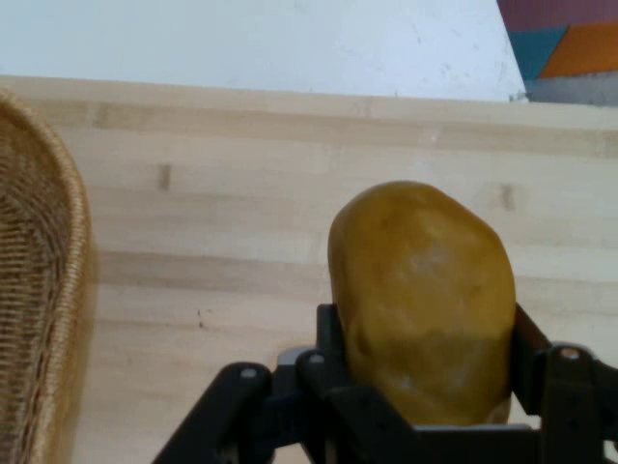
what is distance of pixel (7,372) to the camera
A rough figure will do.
37 centimetres
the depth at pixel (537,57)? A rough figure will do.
128 centimetres
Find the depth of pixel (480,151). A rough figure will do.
44 centimetres
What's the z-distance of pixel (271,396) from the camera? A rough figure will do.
13 centimetres
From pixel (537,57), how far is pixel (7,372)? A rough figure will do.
123 centimetres
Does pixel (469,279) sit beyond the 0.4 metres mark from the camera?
no
